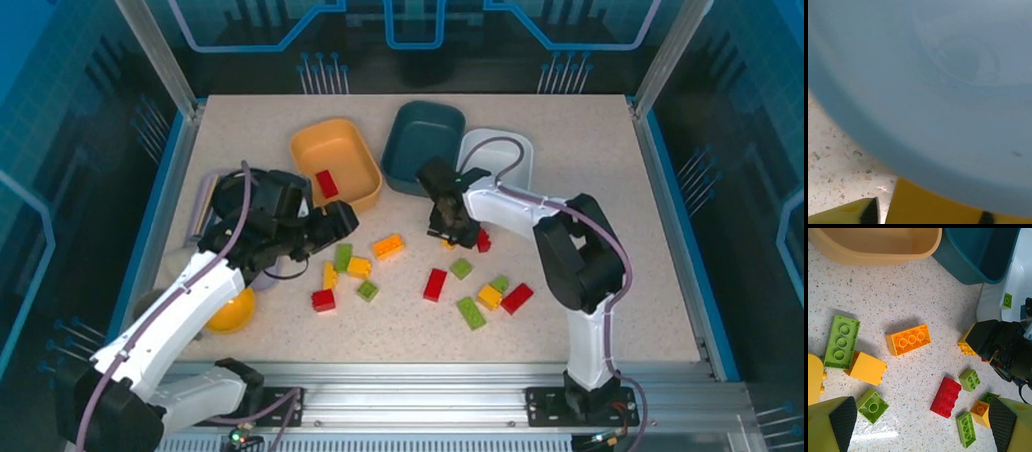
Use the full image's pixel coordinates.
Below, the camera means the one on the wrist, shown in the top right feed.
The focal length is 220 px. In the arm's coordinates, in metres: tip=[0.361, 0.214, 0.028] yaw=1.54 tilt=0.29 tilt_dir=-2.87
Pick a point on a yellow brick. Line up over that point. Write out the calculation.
Yellow brick: pixel (930, 215)
Going straight down, the gripper lands at: (926, 209)
Gap right in the image ≈ 0.003 m
Gap up in the image ≈ 0.006 m (measured parallel to the ground, though from here the point appears below the landing spot)
Image right, in the arm's axes = (cos(yaw), sin(yaw)) = (cos(1.54), sin(1.54)) = (0.031, 1.000)
Image up, in the arm's axes = (-sin(yaw), cos(yaw)) = (-1.000, 0.031)
Move = gap right · image right + gap up · image up = 0.003 · (0.031, 1.000) + 0.006 · (-1.000, 0.031) = (-0.006, 0.003) m
New position = tip + move = (0.361, 0.214) + (-0.006, 0.003) = (0.355, 0.217) m
Length of the move = √((-0.006)² + 0.003²) = 0.007 m
Lined up before the move (within 0.02 m)? 0.007 < 0.02, so yes
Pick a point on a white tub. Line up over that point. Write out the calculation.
White tub: pixel (967, 76)
Going straight down, the gripper lands at: (926, 209)
Gap right in the image ≈ 0.017 m
Gap up in the image ≈ 0.056 m
Image right, in the arm's axes = (cos(yaw), sin(yaw)) = (cos(1.54), sin(1.54)) = (0.031, 1.000)
Image up, in the arm's axes = (-sin(yaw), cos(yaw)) = (-1.000, 0.031)
Move = gap right · image right + gap up · image up = 0.017 · (0.031, 1.000) + 0.056 · (-1.000, 0.031) = (-0.055, 0.019) m
New position = tip + move = (0.361, 0.214) + (-0.055, 0.019) = (0.306, 0.233) m
Length of the move = √((-0.055)² + 0.019²) = 0.058 m
Lined up before the move (within 0.02 m)? 0.058 ≥ 0.02, so no
